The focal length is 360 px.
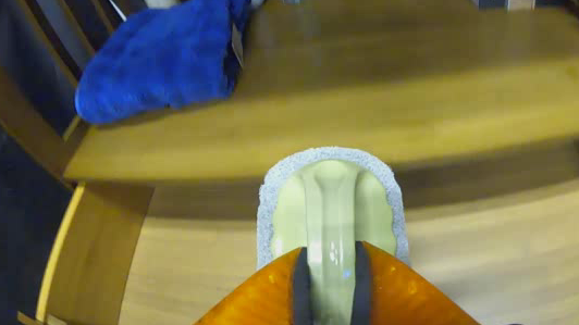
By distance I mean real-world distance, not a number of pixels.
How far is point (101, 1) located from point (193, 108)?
23.1 cm

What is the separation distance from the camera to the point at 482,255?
0.895ft

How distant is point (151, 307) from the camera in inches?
13.37

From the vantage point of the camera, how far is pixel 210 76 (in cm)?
29.6

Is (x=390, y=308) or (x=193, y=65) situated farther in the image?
(x=193, y=65)

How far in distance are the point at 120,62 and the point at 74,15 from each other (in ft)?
0.361

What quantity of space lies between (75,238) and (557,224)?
1.530 ft

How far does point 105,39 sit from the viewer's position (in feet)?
1.279

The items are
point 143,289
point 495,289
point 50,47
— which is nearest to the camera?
point 495,289

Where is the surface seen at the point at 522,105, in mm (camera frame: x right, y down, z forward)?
(176, -43, 225)

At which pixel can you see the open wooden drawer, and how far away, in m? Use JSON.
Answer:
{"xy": [528, 255], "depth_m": 0.256}

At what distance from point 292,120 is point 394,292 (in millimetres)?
207

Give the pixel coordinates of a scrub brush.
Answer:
(332,207)

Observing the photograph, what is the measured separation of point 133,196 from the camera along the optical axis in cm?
40.3

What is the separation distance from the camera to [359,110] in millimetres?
274

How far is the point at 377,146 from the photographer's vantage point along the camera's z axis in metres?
0.247

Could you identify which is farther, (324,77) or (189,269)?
(189,269)

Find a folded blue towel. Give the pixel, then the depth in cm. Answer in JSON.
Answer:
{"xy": [163, 60], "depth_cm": 29.8}

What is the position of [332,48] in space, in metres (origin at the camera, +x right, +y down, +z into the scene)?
(0.042, -0.131, 0.340)

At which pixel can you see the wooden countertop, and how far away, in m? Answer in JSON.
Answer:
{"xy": [408, 82], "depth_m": 0.278}

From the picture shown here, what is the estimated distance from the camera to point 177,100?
318 mm
